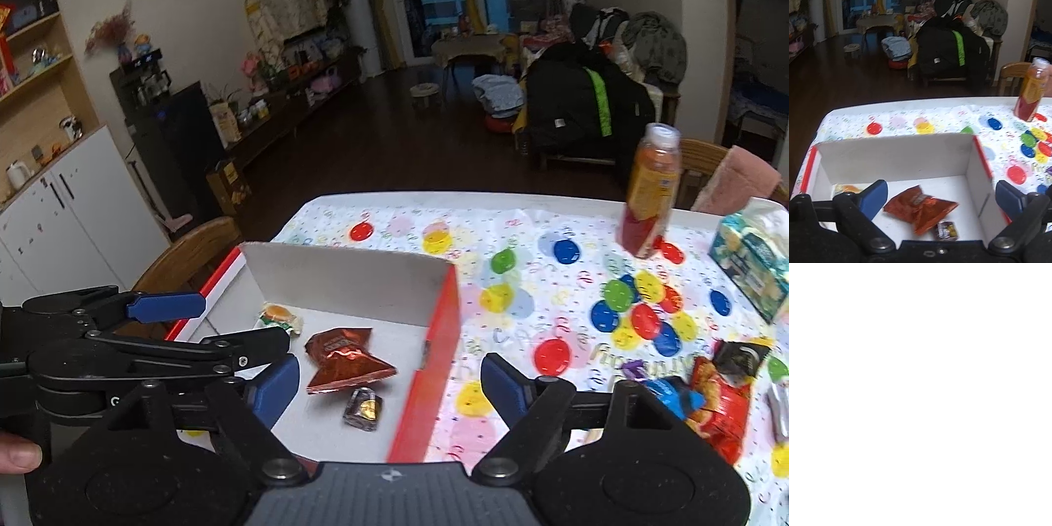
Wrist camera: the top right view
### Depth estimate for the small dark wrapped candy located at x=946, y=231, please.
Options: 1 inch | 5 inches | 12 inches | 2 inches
12 inches

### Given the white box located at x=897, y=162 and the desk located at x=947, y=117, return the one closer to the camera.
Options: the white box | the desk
the white box

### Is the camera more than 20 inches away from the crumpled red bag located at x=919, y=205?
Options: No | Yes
No

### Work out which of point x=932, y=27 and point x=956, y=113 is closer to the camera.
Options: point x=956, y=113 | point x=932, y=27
point x=956, y=113

